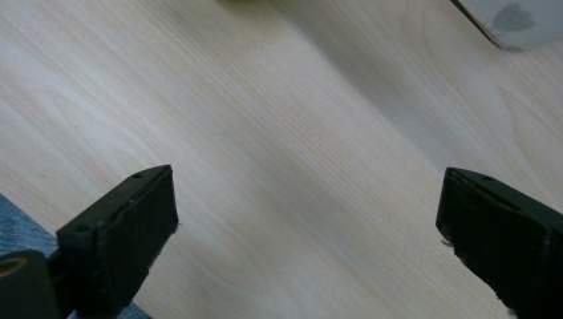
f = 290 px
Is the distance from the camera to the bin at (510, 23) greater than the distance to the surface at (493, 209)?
yep

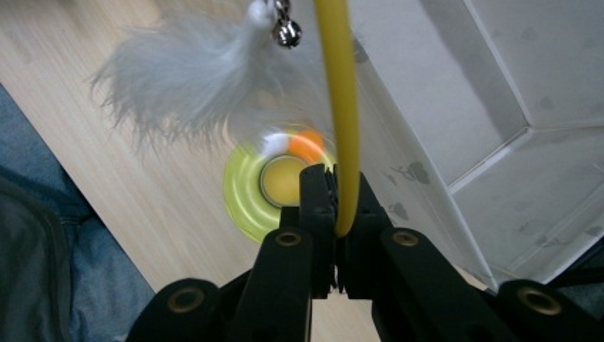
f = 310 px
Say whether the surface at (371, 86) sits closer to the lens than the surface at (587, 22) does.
yep

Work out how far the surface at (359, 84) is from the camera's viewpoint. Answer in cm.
22.2 cm or so.

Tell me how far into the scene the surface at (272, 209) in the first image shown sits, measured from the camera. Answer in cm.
Depth: 18.2 cm.

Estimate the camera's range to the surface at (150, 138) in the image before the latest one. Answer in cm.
Depth: 17.5 cm.

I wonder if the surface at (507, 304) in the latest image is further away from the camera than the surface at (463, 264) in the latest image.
nope

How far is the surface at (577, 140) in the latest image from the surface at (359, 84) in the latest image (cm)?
approx 31.2 cm

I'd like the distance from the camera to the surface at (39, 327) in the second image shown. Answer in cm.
33.6 cm.

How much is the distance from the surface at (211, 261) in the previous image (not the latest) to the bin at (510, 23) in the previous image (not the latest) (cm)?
Approximately 22.5 cm.

